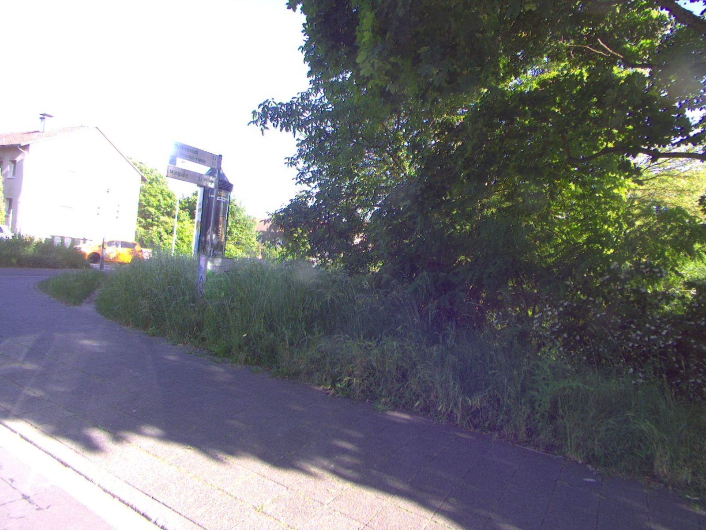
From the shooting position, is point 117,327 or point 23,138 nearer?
point 117,327

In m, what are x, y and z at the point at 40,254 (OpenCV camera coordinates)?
(-9.92, -0.32, 13.92)

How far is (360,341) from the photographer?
17.5 feet

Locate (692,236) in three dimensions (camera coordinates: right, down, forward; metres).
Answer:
(7.09, -0.56, 9.06)

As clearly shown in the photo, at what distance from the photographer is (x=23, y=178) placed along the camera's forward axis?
32680mm

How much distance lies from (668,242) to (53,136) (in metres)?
39.6

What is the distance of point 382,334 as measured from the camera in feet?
20.7

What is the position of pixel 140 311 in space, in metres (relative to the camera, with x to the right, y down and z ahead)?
(-3.54, 0.75, 7.29)

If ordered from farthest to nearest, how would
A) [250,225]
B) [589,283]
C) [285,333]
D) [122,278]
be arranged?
[250,225] > [122,278] > [589,283] > [285,333]

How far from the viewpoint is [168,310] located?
23.0 ft

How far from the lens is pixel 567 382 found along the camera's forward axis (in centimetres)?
479

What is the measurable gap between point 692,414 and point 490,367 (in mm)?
2325

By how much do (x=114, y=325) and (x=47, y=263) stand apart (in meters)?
8.43

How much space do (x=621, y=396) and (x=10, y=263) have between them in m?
15.6

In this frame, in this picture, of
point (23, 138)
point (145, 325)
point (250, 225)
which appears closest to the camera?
point (145, 325)

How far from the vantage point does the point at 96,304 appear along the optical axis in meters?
9.05

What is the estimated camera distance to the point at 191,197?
140 feet

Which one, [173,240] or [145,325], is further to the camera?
[173,240]

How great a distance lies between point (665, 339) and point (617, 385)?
131cm

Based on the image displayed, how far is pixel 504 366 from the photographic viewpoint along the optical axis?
17.0ft

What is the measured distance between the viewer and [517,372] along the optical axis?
15.7ft

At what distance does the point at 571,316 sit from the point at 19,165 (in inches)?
1549
